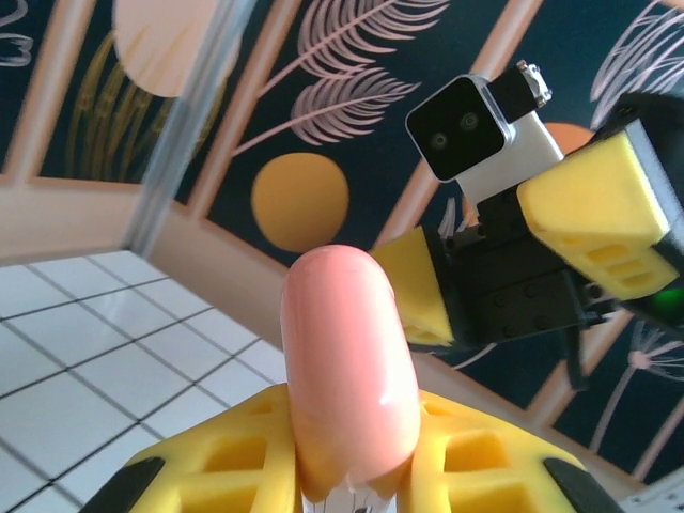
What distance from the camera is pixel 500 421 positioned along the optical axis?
0.239ft

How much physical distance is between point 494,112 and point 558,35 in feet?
1.824

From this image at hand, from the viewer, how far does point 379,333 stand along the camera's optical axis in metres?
0.067

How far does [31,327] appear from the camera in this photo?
1.576 ft

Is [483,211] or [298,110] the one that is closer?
[483,211]

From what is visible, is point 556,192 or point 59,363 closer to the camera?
point 556,192

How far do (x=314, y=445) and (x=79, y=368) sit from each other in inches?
19.60

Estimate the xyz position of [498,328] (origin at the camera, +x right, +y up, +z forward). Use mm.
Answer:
(75, -33, 200)

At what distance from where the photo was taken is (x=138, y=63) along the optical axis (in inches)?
24.79

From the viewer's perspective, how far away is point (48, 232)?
2.113 ft

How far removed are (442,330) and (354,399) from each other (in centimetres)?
13.4

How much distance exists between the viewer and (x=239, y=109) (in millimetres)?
755

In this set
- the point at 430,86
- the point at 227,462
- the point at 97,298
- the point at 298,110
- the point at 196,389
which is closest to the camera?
the point at 227,462

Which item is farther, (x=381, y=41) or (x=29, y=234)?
(x=381, y=41)

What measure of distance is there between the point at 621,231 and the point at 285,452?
10.6cm

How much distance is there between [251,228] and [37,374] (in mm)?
418

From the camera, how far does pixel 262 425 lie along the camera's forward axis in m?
0.072

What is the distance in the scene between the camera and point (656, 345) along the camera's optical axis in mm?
627

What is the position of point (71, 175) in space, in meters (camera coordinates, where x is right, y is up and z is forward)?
(-0.404, 0.125, 0.629)

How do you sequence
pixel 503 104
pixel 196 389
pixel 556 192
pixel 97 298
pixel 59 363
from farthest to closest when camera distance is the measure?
1. pixel 97 298
2. pixel 196 389
3. pixel 59 363
4. pixel 503 104
5. pixel 556 192

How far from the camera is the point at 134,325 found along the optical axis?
1.900ft

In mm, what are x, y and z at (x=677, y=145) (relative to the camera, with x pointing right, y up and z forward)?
(177, 59, 219)

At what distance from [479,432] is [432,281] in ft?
0.427
